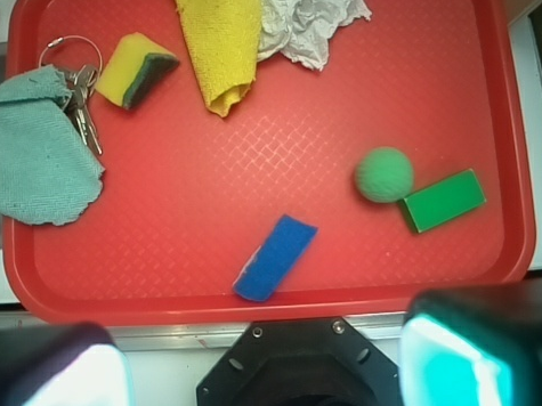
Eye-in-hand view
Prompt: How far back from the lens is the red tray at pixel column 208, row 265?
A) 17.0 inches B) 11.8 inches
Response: B

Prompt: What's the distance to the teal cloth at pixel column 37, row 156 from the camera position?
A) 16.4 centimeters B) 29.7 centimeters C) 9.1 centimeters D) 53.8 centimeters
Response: B

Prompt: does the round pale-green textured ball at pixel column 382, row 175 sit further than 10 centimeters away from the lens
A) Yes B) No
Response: A

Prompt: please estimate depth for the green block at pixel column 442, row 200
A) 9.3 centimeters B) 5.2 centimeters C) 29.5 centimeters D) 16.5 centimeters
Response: C

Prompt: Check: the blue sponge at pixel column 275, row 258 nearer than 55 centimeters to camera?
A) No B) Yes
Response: B

